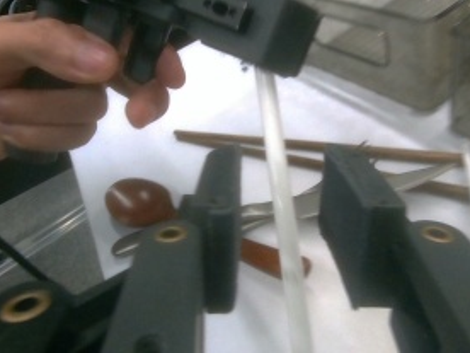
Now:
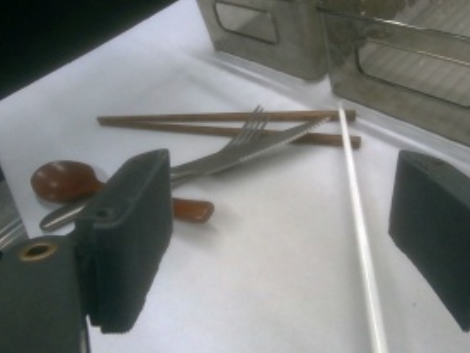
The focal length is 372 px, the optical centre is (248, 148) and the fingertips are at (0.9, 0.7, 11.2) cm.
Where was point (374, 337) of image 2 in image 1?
out of view
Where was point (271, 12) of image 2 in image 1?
[384, 30]
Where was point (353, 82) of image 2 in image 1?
out of view
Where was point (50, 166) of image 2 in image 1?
[125, 183]
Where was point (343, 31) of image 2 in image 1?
out of view
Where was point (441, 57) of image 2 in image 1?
out of view
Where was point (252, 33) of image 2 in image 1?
[353, 50]
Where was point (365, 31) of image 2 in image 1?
out of view
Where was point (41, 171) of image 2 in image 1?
[116, 188]
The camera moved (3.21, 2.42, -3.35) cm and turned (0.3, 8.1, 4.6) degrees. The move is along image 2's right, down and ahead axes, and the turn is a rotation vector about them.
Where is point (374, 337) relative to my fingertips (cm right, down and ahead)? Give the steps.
Same point in image 1: out of view, so can't triangulate
Estimated depth ≈ 17.5 cm
Right of the camera = (x - centre x) × depth / focal length = (374 - 248) × 17.5 / 372 = 5.9 cm
Down from the camera = (y - centre y) × depth / focal length = (337 - 148) × 17.5 / 372 = 8.9 cm
Offset = (right, down, depth) - fingertips = (5.9, 8.9, 17.5) - (0.9, 0.7, 11.2) = (5.0, 8.2, 6.3) cm
Would closing now pinch that exact spot? no
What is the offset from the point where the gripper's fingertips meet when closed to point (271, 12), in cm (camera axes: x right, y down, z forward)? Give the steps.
Same point in image 1: (384, 30)
Lens distortion: small
Corrected for the turn = (384, 30) rotated by (-0.3, -8.1, -4.6) degrees = (318, 29)
Shift in x = 318 - 271 = 47 px
Pixels from centre = 318 - 248 = 70 px
Depth = (focal length × move right - pixels from centre × move ahead) / shift = (372 × 3.21 - 70 × (-3.35)) / 47 = (1194.12 - (-234.5)) / 47 = 1428.62 / 47 = 30.4 cm
Right of the camera = (x - centre x) × depth / focal length = (271 - 248) × 30.4 / 372 = 1.9 cm
Down from the camera = (y - centre y) × depth / focal length = (12 - 148) × 30.4 / 372 = -11.1 cm
Offset = (right, down, depth) - fingertips = (1.9, -11.1, 30.4) - (0.9, 0.7, 11.2) = (1.0, -11.8, 19.2) cm
Would closing now pinch that exact spot? no
